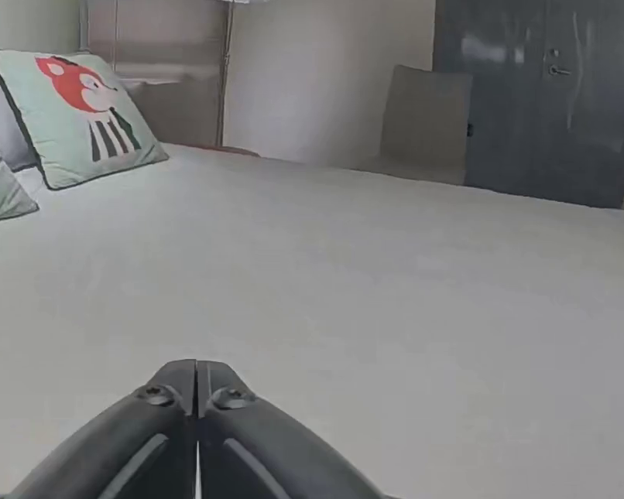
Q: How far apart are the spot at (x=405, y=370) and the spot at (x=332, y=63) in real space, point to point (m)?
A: 2.500 m
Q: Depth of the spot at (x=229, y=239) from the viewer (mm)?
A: 716 mm
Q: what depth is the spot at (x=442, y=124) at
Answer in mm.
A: 1817 mm
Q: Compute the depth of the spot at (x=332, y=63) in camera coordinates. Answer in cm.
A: 259.7 cm
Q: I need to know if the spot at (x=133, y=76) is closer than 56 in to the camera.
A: No
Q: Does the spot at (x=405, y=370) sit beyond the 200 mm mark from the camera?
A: Yes
